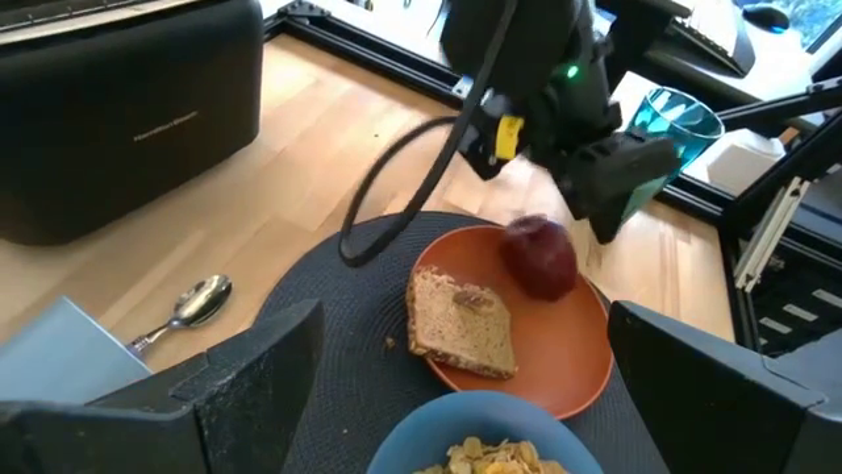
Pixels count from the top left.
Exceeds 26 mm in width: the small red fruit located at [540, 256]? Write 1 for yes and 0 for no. 1
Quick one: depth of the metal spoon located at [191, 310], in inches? ~13.1 in
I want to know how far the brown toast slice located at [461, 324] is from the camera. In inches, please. ~14.4 in
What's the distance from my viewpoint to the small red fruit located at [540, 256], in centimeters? ~38.5 cm
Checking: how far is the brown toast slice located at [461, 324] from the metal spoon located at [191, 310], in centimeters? ~21.9 cm
